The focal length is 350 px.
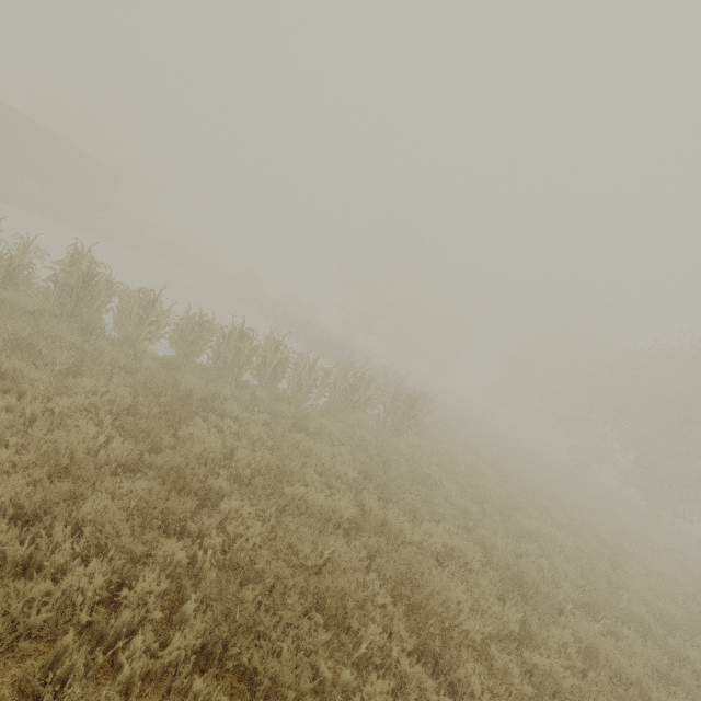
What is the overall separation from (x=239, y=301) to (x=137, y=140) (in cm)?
2757

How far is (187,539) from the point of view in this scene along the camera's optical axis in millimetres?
3754

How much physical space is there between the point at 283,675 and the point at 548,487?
1741cm

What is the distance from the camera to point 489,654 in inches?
176

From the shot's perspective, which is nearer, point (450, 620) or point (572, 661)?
point (450, 620)

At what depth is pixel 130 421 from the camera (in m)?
5.52

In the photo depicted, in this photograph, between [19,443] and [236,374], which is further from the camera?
[236,374]

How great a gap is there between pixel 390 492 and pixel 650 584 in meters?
7.61

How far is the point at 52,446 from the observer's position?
3.84 meters

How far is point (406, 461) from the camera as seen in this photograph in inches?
407

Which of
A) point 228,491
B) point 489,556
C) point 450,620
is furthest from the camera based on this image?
point 489,556

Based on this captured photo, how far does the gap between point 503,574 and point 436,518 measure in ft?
4.88

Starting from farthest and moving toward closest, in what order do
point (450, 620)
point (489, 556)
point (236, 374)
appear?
point (236, 374), point (489, 556), point (450, 620)

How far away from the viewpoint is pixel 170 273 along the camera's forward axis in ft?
100

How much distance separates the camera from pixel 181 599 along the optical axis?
131 inches

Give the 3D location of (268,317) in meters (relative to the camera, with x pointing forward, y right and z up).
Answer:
(27.70, -6.45, 2.64)
